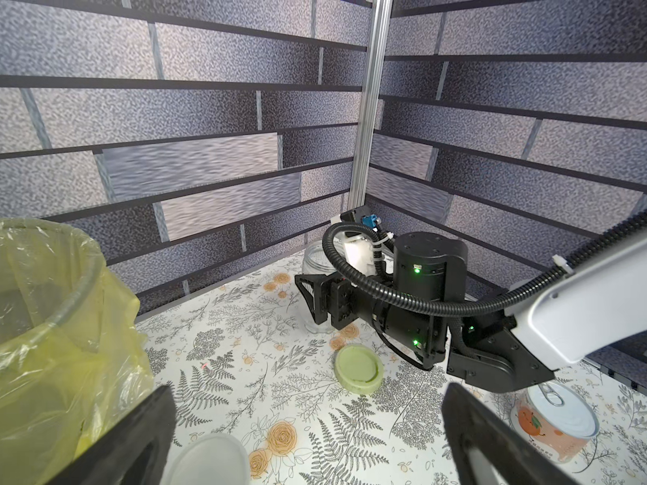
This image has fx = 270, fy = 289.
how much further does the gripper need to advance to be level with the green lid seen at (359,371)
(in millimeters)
Roughly 248 millimeters.

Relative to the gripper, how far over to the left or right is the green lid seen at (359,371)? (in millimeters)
For the green lid seen at (359,371): 89 millimeters right.

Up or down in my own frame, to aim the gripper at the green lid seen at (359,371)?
To aim directly at the green lid seen at (359,371), the end effector must shift, in its own frame, down.

